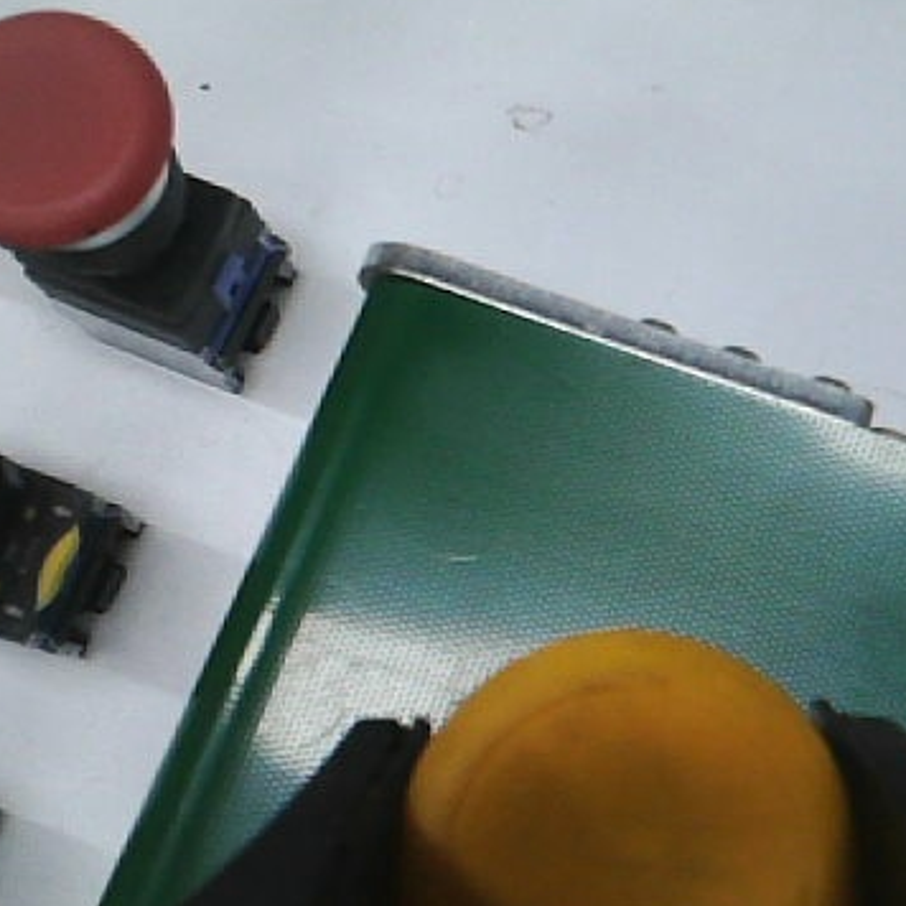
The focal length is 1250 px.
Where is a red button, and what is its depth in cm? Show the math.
Position in the image: (47, 118)
Edge pixels: (43, 13), (43, 248)
Size in the image = 248 - 13 = 235 px
True size ≈ 3.6 cm
Depth = focal length · true size / size in the image = 1250 · 3.6 / 235 = 19.1 cm
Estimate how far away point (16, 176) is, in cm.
18.5
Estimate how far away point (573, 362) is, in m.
0.182
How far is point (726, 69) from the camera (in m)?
0.273
